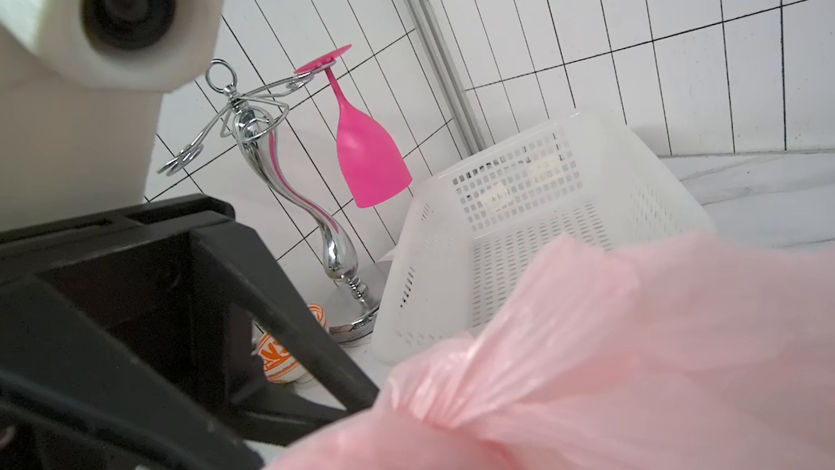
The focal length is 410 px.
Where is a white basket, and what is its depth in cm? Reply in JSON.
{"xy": [575, 179], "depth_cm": 57.3}
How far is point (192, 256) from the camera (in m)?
0.130
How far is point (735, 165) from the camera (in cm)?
48.8
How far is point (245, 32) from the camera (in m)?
0.608
